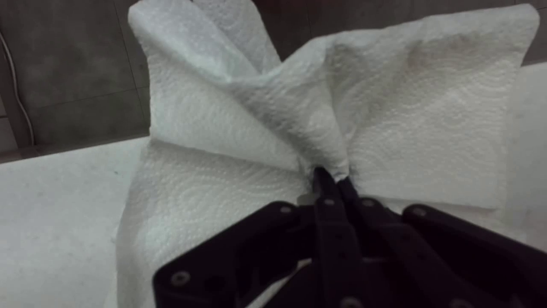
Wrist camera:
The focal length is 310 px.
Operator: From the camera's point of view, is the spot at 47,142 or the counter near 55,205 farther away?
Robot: The spot at 47,142
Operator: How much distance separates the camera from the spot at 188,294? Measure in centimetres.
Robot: 8.1cm
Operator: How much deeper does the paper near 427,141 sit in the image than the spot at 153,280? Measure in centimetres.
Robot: 7.1cm
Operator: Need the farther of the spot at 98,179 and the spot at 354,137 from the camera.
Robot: The spot at 98,179
